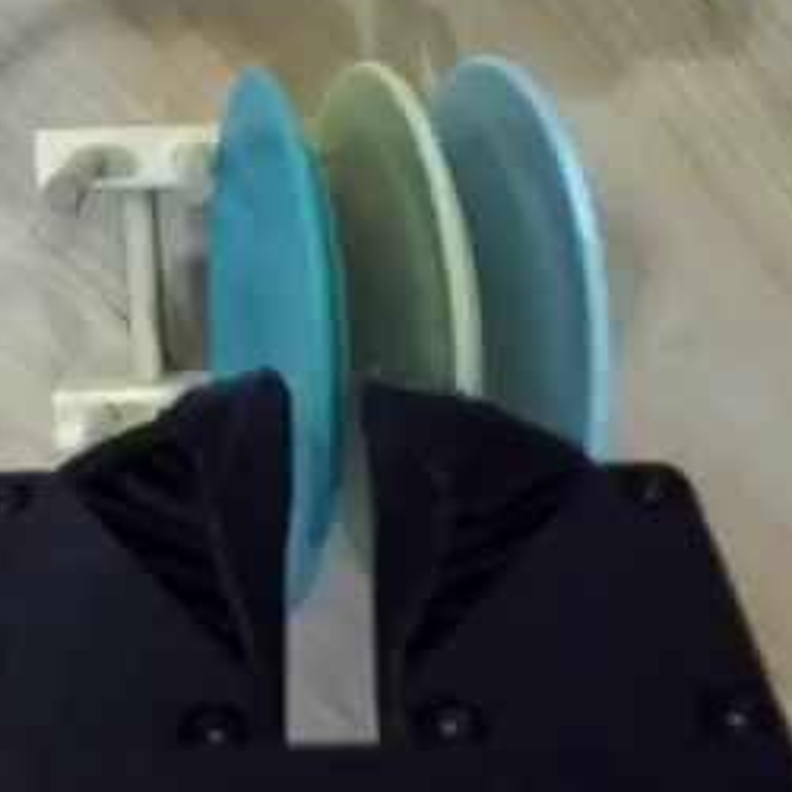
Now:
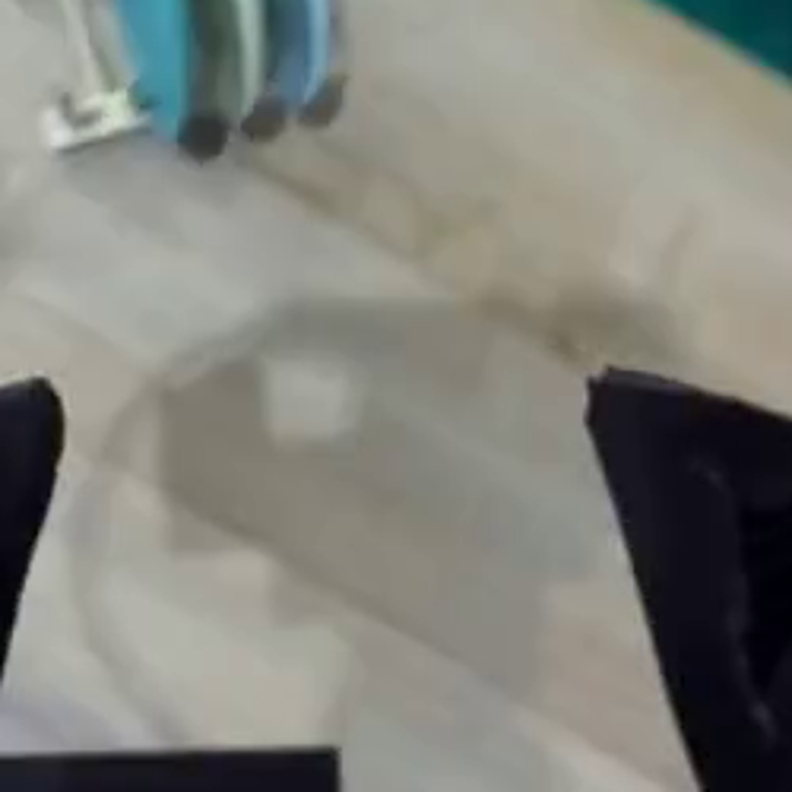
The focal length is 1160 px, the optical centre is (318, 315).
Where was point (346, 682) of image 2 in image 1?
out of view
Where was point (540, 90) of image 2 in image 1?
[782, 471]
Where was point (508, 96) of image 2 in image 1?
[736, 471]
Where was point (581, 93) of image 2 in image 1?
out of view
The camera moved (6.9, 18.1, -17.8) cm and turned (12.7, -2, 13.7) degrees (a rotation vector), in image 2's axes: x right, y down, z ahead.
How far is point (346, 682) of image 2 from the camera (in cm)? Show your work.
Same point in image 1: out of view, so can't triangulate
Depth ≈ 48.8 cm
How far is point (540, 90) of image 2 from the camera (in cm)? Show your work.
Same point in image 1: (782, 471)
Lens distortion: small
Corrected for the turn = (782, 471) rotated by (-12.7, 2, -13.7) degrees = (909, 617)
Disparity in y = 617 - 90 = 527 px
Pixels from centre = 617 - 315 = 302 px
Depth = (focal length × move down - pixels from centre × move ahead) / disparity = (1160 × 18.1 - 302 × (-17.8)) / 527 = (20996 - (-5375.6)) / 527 = 26371.6 / 527 = 50.0 cm
